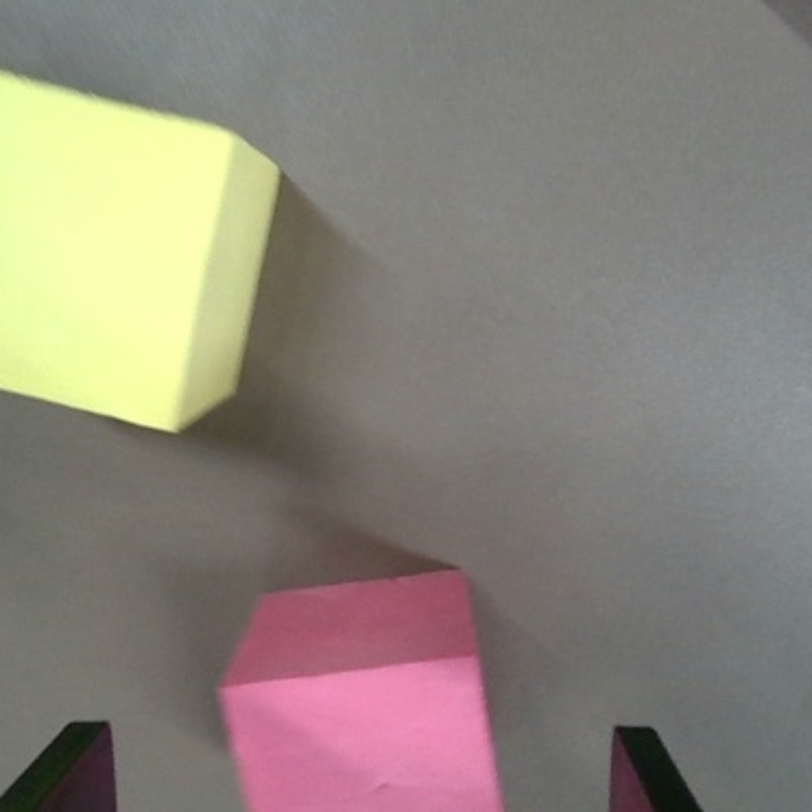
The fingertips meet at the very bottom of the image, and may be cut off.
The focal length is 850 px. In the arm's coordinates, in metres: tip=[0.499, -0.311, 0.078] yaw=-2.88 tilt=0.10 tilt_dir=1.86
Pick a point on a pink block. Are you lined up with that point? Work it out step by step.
Pink block: at (352, 697)
Going straight down, the gripper lands at: (368, 707)
Error right in the image ≈ -0.004 m
Error up in the image ≈ 0.002 m
Image right, in the arm's axes = (cos(yaw), sin(yaw)) = (cos(-2.88), sin(-2.88)) = (-0.966, -0.259)
Image up, in the arm's axes = (-sin(yaw), cos(yaw)) = (0.259, -0.966)
Move = error right × image right + error up × image up = -0.004 × (-0.966, -0.259) + 0.002 × (0.259, -0.966) = (0.004, -0.001) m
Goal = tip + move = (0.499, -0.311) + (0.004, -0.001) = (0.503, -0.312) m
Length of the move = √(0.004² + (-0.001)²) = 0.004 m
Lined up (within 0.02 m)? 0.004 < 0.02, so yes
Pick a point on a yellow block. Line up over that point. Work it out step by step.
Yellow block: at (86, 249)
Going straight down, the gripper lands at: (368, 707)
Error right in the image ≈ -0.054 m
Error up in the image ≈ 0.101 m
Image right, in the arm's axes = (cos(yaw), sin(yaw)) = (cos(-2.88), sin(-2.88)) = (-0.966, -0.259)
Image up, in the arm's axes = (-sin(yaw), cos(yaw)) = (0.259, -0.966)
Move = error right × image right + error up × image up = -0.054 × (-0.966, -0.259) + 0.101 × (0.259, -0.966) = (0.078, -0.084) m
Goal = tip + move = (0.499, -0.311) + (0.078, -0.084) = (0.577, -0.395) m
Length of the move = √(0.078² + (-0.084)²) = 0.115 m
Lined up before the move (within 0.02 m)? 0.115 ≥ 0.02, so no
